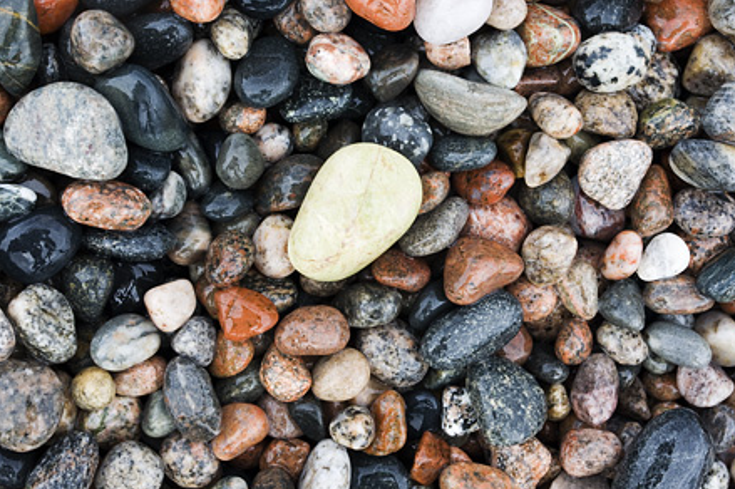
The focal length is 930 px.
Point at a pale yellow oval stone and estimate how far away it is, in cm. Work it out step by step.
Location: (354, 211)
Edges: (300, 273), (402, 156)
Size in the image = √((402 − 300)² + (273 − 156)²) = 155 px
Real size ≈ 5.8 cm
Distance = focal length × real size / size in the image = 930 × 5.8 / 155 = 34.8 cm
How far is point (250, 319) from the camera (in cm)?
35.5
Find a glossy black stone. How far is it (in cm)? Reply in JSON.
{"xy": [662, 471], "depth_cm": 36.2}
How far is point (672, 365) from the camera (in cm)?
39.2
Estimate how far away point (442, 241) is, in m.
0.365
